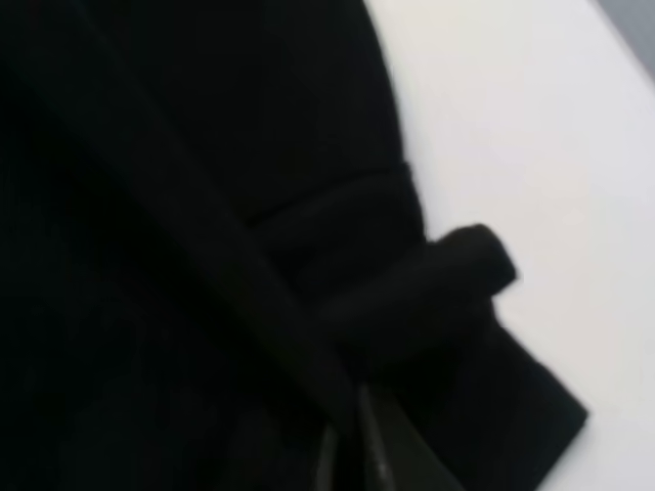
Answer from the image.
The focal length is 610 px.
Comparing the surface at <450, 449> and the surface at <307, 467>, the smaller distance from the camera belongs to the surface at <307, 467>.
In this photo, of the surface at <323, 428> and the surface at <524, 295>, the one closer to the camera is the surface at <323, 428>.
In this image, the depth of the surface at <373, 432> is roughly 96 mm.
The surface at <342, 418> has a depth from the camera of 103 mm.
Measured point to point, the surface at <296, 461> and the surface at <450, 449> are 87 mm apart.
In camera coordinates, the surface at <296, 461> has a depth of 87 mm.
